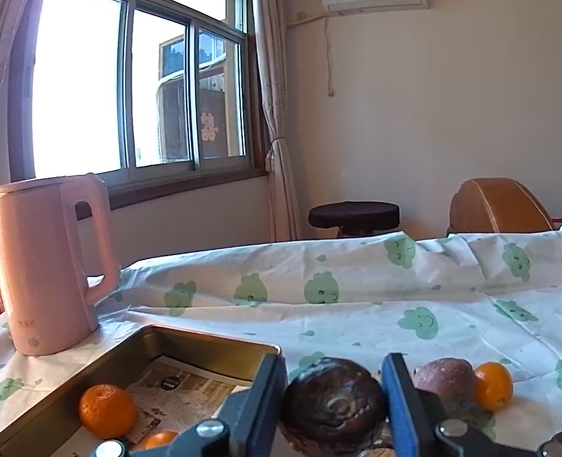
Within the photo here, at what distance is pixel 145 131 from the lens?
62.19 inches

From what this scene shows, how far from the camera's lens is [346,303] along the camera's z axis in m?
0.403

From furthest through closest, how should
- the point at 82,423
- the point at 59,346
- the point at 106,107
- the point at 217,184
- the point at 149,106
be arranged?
1. the point at 217,184
2. the point at 149,106
3. the point at 106,107
4. the point at 59,346
5. the point at 82,423

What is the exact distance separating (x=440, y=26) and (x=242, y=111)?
5.211 ft

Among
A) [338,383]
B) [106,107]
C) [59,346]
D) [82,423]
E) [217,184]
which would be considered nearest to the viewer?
[338,383]

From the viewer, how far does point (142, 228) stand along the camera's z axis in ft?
4.677

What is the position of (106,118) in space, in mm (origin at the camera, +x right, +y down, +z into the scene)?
(-780, -501, 1340)

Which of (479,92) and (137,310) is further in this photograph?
(479,92)

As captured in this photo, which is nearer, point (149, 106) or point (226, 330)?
point (226, 330)

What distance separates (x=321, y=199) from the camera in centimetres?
266.0

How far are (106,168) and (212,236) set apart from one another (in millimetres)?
730

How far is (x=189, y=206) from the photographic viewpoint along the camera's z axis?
1.730m

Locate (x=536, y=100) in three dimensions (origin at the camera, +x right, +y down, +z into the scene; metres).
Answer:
(1.779, -1.022, 1.874)

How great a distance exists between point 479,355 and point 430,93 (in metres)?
2.400

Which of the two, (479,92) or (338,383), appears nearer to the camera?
(338,383)

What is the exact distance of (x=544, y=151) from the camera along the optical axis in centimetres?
192.4

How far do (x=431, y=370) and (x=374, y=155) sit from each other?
2410 millimetres

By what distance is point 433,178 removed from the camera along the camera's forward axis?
2.307m

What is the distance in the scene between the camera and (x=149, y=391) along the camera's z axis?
0.266 meters

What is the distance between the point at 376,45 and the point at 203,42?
1252 mm

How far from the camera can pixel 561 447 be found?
0.155 ft

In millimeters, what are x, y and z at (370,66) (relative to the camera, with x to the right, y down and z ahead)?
(618, -1235, 2335)

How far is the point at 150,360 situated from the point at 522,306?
428 millimetres
